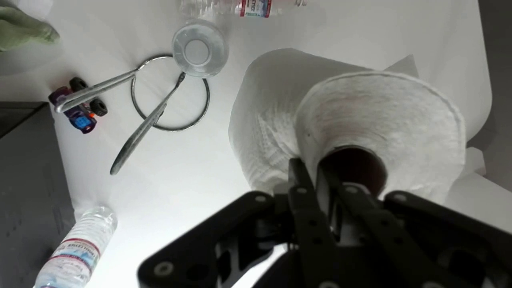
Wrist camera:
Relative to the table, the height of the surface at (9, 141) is 5.1 inches.
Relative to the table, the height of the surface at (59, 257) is 5.4 inches.
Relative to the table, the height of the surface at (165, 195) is 0.0 inches.
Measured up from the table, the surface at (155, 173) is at 0.0 inches.
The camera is 19.7 inches above the table.
